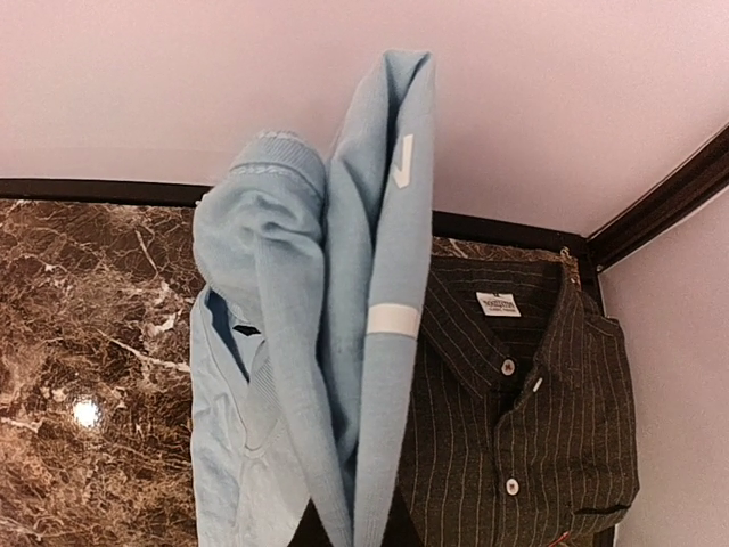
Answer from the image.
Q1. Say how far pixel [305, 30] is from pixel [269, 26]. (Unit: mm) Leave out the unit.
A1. 22

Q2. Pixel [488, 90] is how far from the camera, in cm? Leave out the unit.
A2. 22.9

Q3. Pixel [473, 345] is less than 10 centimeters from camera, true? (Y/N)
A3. N

